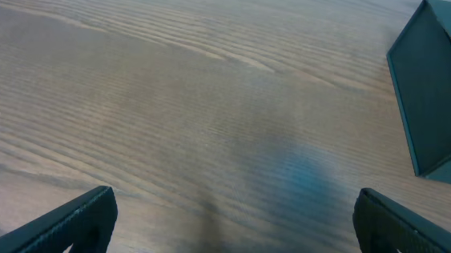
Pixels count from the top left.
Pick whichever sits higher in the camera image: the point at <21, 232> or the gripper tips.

The gripper tips are higher in the camera image.

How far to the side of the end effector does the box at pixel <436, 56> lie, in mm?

About 196 mm to the right, I think.

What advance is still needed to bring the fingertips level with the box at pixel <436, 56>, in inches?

6.9 in ahead.

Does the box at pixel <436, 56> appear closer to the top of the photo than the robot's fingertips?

Yes.

